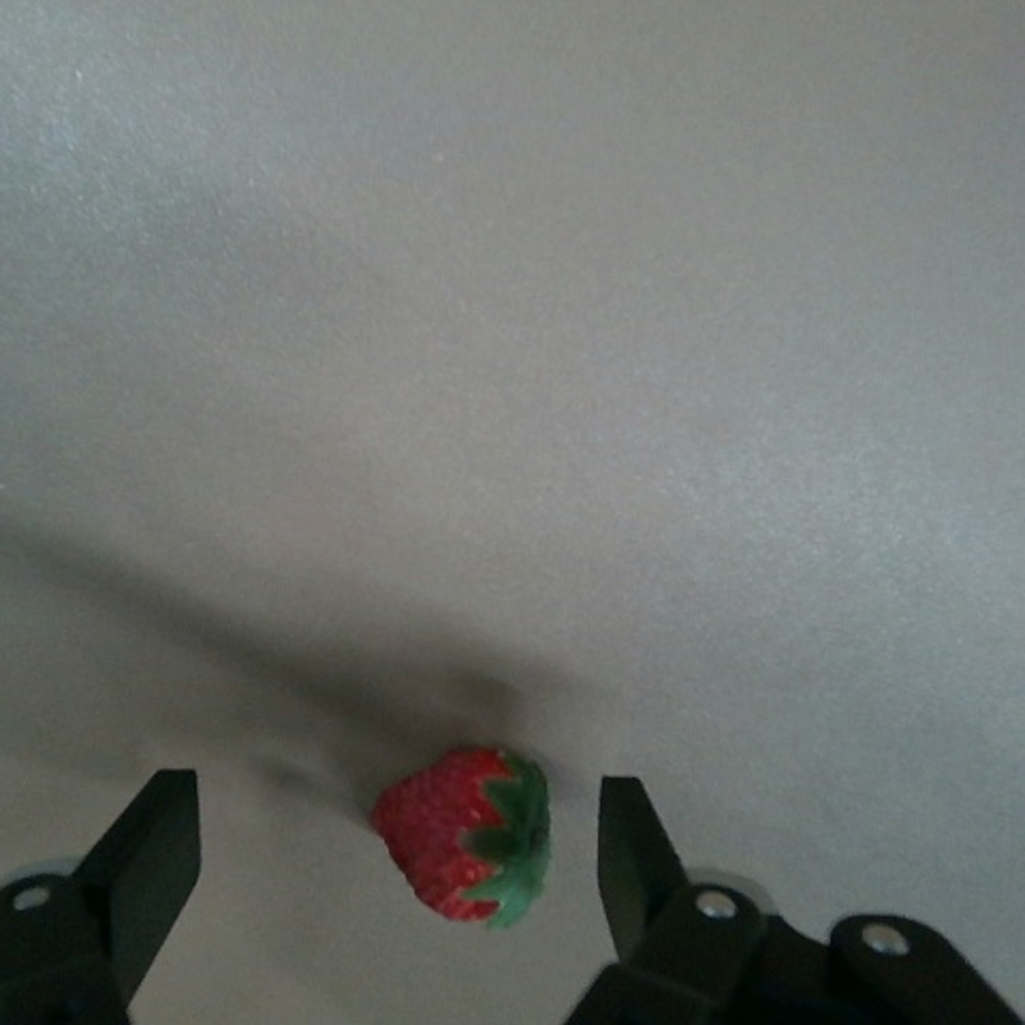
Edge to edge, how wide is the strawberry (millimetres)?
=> 32 millimetres
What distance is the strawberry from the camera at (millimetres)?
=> 153 millimetres
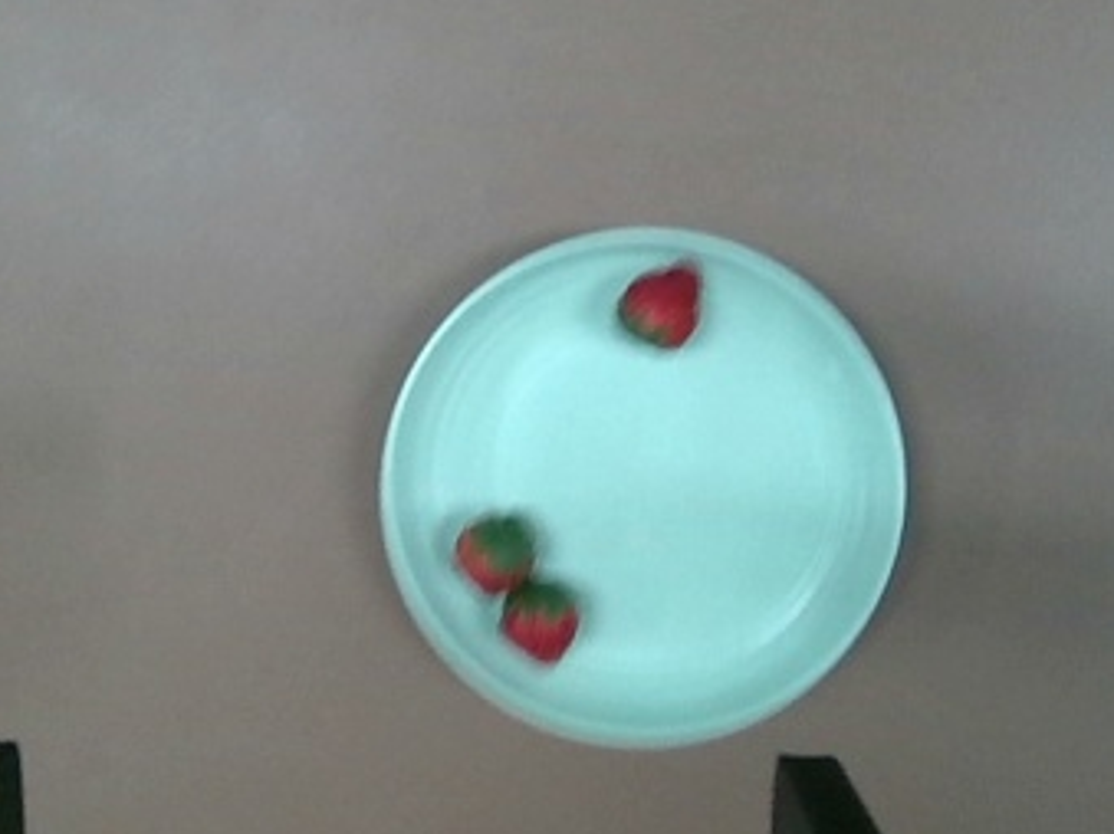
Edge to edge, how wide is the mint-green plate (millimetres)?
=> 199 millimetres
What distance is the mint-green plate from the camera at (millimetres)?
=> 506 millimetres
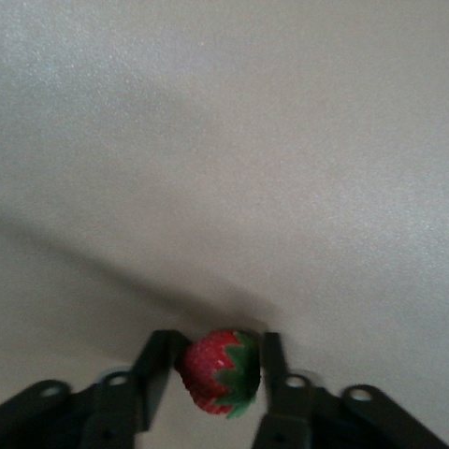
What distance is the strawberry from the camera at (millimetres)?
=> 133 millimetres
